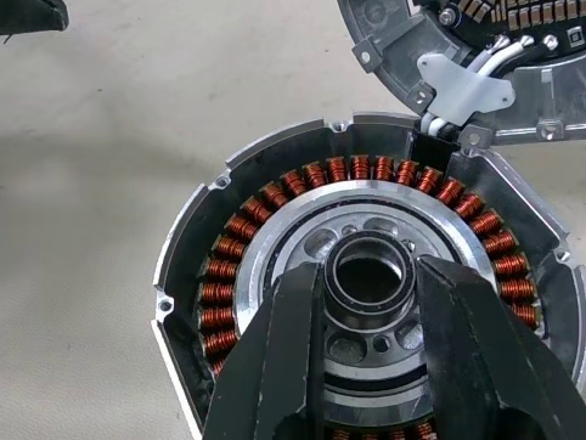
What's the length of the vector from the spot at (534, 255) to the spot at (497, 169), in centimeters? 2.2
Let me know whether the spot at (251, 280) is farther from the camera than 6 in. no
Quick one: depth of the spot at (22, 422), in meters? 0.126
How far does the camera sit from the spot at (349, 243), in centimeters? 10.6
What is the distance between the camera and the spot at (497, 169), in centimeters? 10.9
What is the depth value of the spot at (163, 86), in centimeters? 18.3
